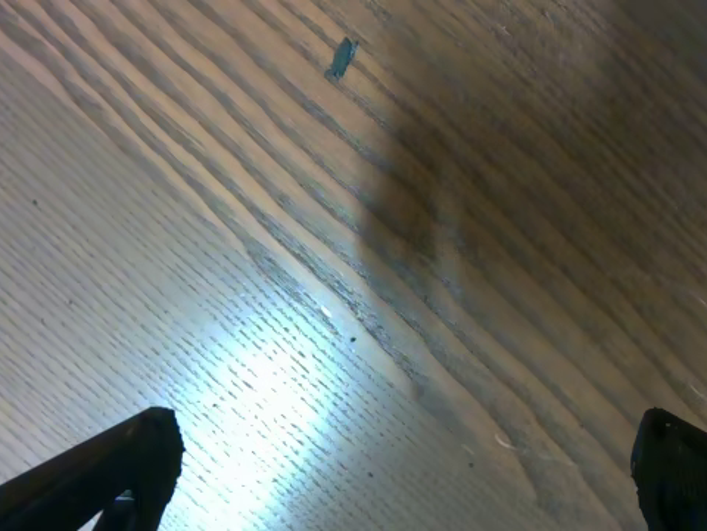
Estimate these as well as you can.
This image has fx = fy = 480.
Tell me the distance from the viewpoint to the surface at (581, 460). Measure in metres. 0.173
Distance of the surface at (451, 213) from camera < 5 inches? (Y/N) N.
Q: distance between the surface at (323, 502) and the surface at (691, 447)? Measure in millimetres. 151
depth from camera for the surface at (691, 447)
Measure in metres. 0.068
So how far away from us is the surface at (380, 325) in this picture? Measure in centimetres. 17.6
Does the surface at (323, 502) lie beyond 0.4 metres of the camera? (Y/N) N.
